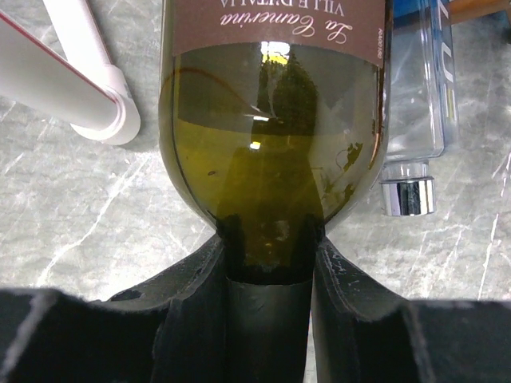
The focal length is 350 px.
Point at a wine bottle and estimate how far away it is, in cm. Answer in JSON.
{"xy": [272, 100], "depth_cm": 9.4}
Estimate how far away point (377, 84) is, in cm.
11.1
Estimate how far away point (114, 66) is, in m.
0.230
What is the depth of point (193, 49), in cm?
9.6
